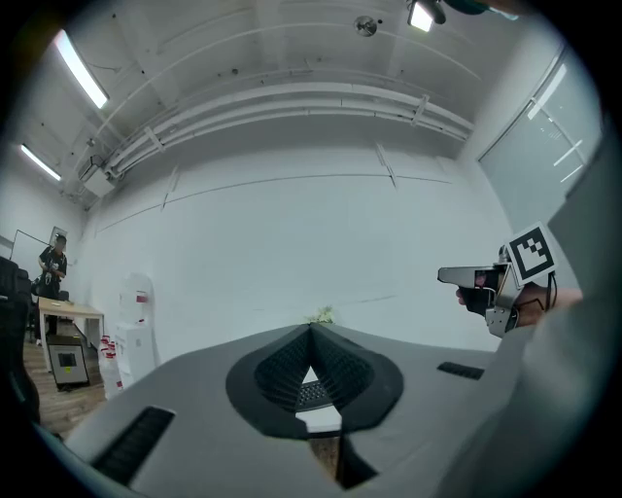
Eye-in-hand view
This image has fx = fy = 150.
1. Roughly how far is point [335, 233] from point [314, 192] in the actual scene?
~45.2 cm
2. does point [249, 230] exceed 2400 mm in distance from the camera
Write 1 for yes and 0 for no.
0
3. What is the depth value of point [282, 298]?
~100.0 cm
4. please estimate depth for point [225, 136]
~166.9 cm
